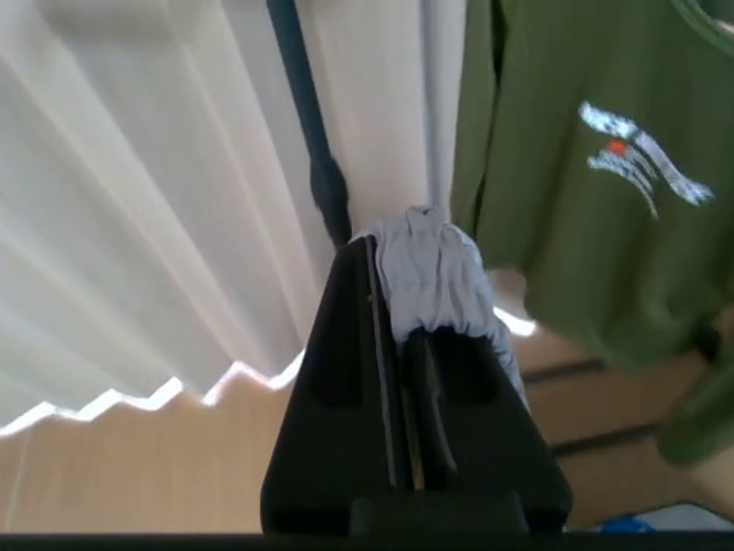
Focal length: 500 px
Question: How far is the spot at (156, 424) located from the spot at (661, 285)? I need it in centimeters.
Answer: Approximately 113 cm

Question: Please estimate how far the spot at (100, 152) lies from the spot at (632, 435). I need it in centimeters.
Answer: Approximately 111 cm

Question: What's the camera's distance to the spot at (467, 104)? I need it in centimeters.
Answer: Approximately 57 cm

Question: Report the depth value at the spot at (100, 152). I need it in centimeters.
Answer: Approximately 60 cm

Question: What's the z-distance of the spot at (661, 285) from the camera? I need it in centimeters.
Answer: Approximately 54 cm

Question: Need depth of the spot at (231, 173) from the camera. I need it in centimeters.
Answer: Approximately 69 cm

